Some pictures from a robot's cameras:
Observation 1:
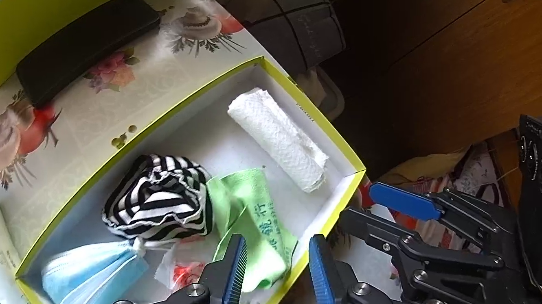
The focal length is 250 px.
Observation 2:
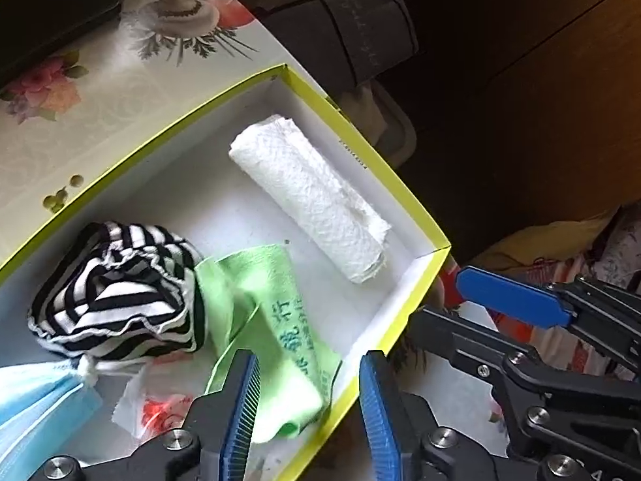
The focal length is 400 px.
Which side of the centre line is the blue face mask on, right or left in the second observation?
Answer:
Left
